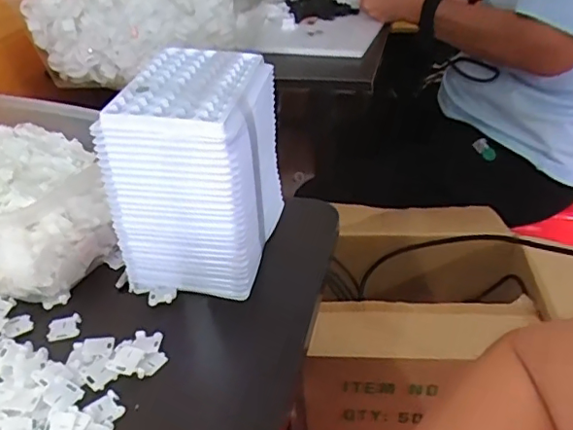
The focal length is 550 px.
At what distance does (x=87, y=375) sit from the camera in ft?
1.191

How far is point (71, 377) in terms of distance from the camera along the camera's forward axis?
360 millimetres

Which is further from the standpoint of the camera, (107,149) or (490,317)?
(490,317)

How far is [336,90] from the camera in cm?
76.4

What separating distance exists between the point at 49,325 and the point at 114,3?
481 mm

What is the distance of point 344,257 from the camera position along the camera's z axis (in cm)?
74.8

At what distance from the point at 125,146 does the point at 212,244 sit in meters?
0.091

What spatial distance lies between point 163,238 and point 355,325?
0.288 meters

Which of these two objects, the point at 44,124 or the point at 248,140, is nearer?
the point at 248,140

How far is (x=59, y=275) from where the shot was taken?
0.420 m

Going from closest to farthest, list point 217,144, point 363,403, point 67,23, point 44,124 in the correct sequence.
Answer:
point 217,144 → point 44,124 → point 363,403 → point 67,23

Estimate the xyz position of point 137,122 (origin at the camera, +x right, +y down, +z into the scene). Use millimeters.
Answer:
(-94, -58, 348)

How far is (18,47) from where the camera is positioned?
79.2cm

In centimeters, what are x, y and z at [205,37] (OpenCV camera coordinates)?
(-9.7, -21.1, 66.0)

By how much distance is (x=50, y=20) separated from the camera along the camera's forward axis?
70.1 centimetres

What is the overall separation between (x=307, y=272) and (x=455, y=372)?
0.722 feet

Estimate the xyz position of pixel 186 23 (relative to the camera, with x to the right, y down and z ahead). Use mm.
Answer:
(-123, -235, 684)

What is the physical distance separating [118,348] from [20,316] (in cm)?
9.2

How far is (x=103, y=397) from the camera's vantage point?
34.9cm

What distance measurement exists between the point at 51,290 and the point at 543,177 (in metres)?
0.746

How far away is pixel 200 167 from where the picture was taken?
356 mm

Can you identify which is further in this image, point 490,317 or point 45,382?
point 490,317

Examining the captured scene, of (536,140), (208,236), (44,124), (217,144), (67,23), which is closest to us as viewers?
(217,144)
